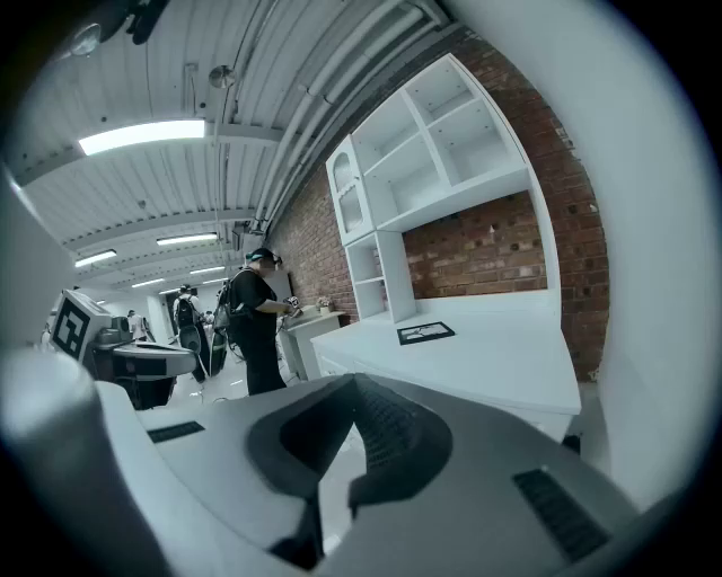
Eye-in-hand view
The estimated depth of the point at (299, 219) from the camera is 2.208 meters.
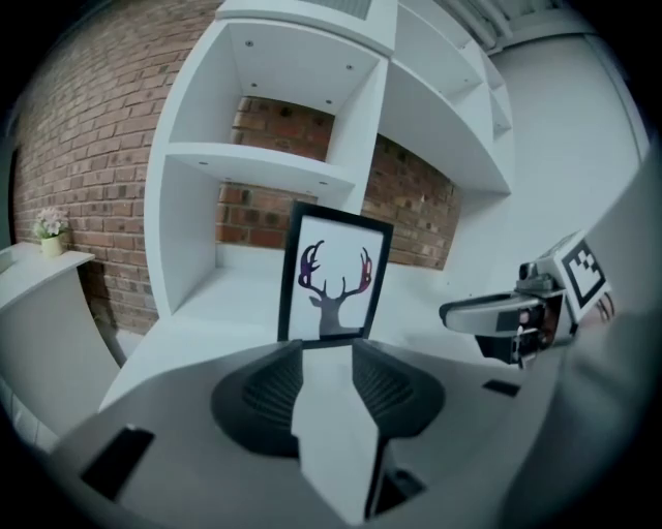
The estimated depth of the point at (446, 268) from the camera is 0.697 meters.
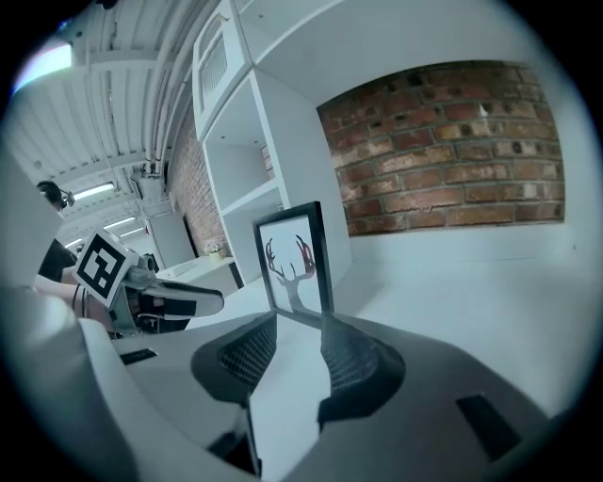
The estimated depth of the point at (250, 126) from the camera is 0.343 meters.
